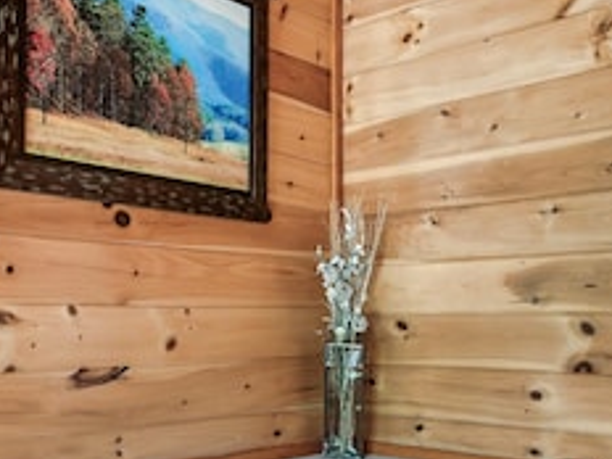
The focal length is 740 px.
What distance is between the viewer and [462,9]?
7.61 ft

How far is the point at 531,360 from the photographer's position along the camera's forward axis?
6.74 feet

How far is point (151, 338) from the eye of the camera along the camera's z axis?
190cm

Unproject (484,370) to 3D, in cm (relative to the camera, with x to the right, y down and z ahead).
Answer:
(51, 42, 214)

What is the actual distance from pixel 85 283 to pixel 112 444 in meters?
0.41

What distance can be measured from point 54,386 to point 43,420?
84 millimetres

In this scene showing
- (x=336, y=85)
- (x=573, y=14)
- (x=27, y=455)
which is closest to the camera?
(x=27, y=455)

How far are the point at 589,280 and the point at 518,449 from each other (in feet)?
1.66

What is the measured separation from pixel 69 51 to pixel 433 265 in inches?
46.7

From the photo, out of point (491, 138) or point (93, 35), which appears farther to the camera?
point (491, 138)

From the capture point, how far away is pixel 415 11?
2432 millimetres

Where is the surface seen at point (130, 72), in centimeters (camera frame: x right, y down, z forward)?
(-45, -38, 194)

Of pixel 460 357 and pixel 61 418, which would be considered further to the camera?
pixel 460 357

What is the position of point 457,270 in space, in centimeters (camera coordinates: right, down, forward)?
(45, 14, 223)

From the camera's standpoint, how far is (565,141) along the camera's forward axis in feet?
6.78

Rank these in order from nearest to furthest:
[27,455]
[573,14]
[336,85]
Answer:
[27,455], [573,14], [336,85]

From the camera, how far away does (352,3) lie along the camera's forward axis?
2.59 metres

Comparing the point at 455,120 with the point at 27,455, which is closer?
the point at 27,455

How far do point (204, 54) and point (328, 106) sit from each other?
1.79 ft

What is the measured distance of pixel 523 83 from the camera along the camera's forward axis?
217 cm

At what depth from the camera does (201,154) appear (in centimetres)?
209

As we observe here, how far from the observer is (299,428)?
2.28m

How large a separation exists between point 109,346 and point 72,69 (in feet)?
2.19
